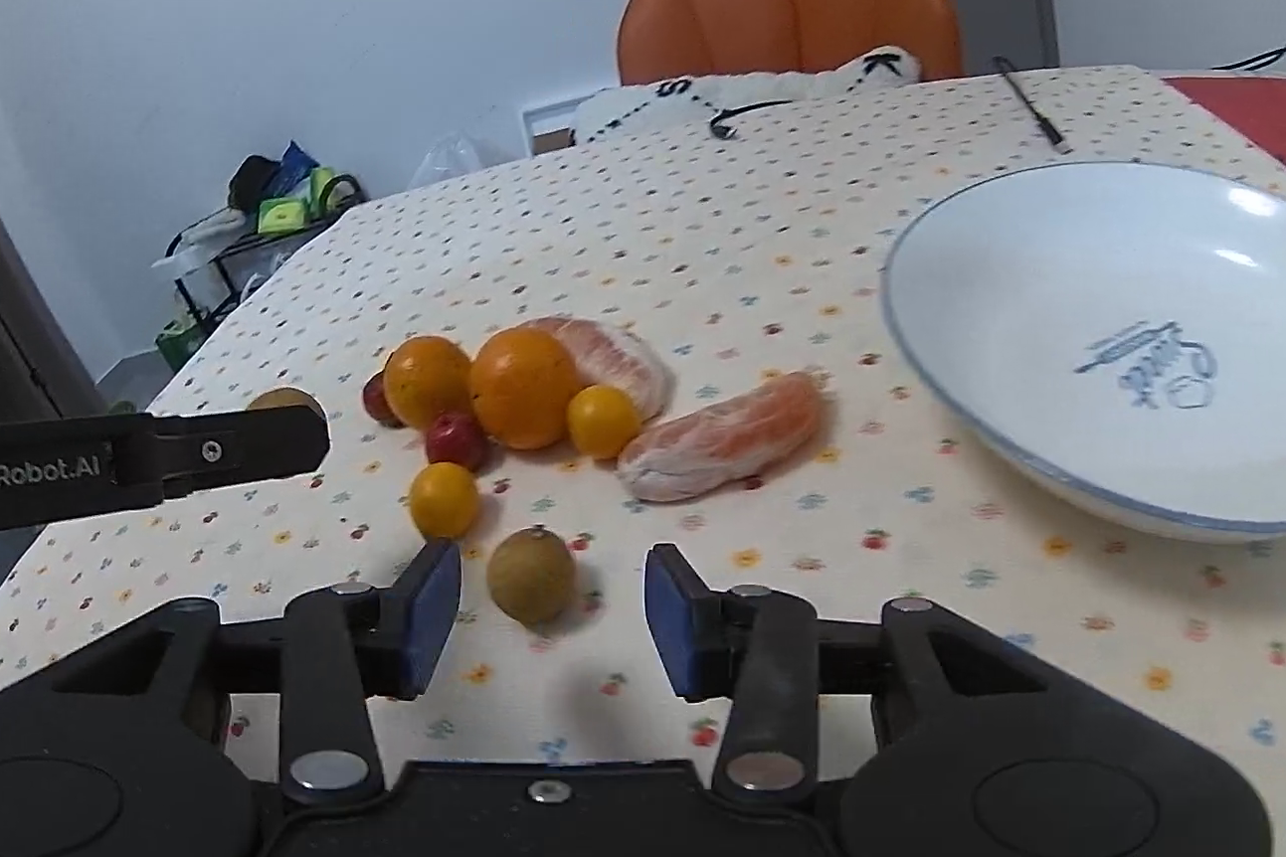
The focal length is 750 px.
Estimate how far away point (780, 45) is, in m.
0.895
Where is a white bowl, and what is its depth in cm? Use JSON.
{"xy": [1122, 322], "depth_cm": 21.2}
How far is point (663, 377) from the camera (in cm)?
27.4
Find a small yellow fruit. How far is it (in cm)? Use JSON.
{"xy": [603, 417], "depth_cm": 24.7}
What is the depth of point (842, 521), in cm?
20.0
